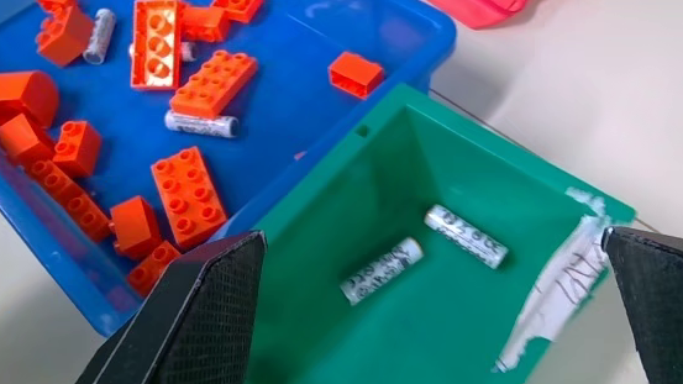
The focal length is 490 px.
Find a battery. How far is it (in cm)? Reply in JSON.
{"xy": [439, 217], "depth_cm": 25.5}
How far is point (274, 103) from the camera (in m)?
0.315
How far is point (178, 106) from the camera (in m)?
0.305
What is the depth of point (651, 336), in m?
0.085
